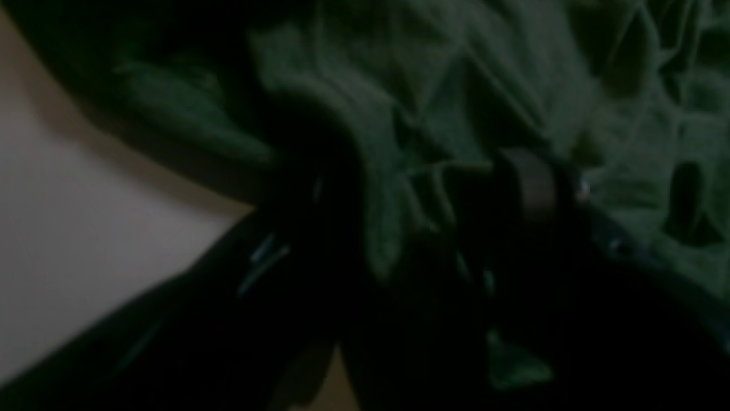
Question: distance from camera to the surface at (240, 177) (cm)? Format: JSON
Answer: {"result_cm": 10.6}

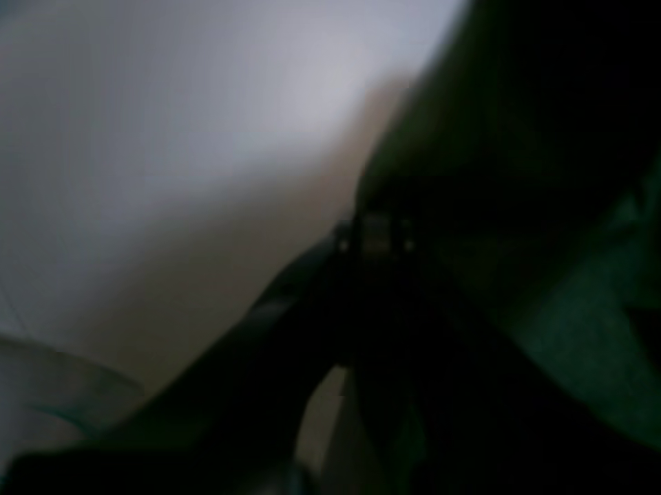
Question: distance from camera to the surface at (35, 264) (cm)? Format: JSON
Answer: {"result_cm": 17.0}

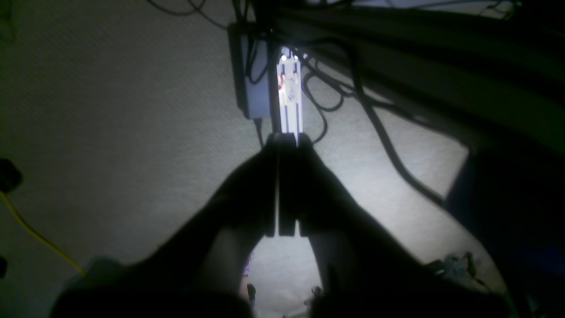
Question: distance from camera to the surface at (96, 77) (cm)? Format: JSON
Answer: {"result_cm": 55.0}

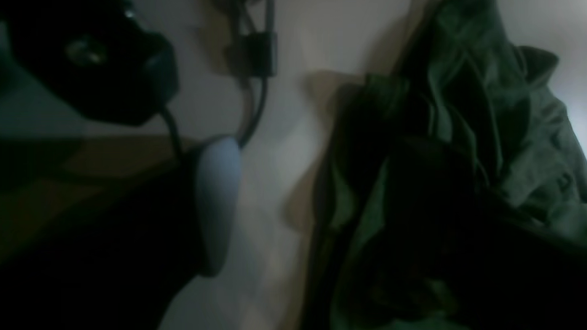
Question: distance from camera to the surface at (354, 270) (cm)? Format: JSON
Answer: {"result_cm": 14.9}

